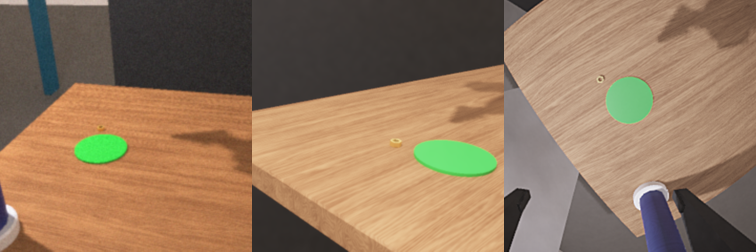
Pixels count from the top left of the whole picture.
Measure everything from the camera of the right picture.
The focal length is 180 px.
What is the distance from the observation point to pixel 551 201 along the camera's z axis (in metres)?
0.755

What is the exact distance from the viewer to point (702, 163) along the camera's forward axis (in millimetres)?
449

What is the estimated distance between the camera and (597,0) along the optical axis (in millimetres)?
304

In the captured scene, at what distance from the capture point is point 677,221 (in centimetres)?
158.6

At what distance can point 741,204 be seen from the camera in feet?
5.462

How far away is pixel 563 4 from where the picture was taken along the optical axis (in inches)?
11.72

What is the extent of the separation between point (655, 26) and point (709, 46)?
131 mm

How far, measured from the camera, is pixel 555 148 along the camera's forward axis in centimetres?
106.8

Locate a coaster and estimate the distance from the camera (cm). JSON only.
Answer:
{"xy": [629, 100], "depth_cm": 37.2}

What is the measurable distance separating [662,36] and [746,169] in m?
0.457

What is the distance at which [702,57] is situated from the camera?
365 mm

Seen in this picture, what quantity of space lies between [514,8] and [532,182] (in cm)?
112.2

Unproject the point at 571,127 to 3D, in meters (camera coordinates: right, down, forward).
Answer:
(-0.126, 0.005, 0.380)

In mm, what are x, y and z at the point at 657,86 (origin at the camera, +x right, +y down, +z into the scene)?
(58, -81, 374)

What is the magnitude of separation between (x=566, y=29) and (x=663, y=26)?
20.0cm
